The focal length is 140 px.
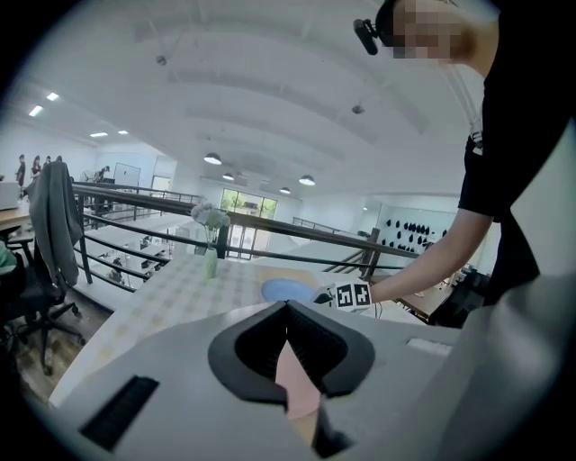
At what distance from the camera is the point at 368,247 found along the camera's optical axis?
1113mm

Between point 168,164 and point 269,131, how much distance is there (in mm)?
3582

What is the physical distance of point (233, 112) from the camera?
8.615 feet

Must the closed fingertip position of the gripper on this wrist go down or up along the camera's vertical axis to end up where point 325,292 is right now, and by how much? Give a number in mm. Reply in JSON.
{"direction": "down", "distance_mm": 130}

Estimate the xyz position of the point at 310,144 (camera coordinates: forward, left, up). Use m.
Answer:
(3.493, -0.667, 2.524)

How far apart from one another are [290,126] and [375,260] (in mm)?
3557

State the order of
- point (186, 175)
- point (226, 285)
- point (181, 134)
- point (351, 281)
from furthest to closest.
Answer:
point (186, 175) > point (181, 134) > point (226, 285) > point (351, 281)

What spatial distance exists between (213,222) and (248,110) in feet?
11.795

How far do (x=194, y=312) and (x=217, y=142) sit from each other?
4892 mm

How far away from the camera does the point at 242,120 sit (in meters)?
2.879

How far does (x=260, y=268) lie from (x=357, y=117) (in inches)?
134.39

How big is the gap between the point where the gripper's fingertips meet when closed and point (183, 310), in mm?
416

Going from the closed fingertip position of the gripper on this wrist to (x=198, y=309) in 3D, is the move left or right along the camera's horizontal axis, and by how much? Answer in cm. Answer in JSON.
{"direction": "left", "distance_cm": 27.8}

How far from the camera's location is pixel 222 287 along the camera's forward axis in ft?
1.607

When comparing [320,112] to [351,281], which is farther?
[320,112]

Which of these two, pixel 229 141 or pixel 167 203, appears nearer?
pixel 167 203

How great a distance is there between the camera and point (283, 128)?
305.7cm

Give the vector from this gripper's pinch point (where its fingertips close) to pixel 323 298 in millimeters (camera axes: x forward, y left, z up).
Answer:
(278, -105, -151)

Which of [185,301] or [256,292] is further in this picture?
[256,292]

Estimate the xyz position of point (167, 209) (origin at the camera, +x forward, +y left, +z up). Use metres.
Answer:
(0.659, 0.712, 0.138)

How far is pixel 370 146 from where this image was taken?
292.0 cm

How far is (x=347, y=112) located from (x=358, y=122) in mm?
375

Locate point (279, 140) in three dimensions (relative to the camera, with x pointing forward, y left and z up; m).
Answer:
(3.521, 0.213, 2.687)

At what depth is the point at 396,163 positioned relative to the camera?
2.514 m

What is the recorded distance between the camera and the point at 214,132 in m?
3.297

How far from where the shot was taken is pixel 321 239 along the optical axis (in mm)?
959

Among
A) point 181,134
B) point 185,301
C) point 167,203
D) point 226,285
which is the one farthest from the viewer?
point 181,134
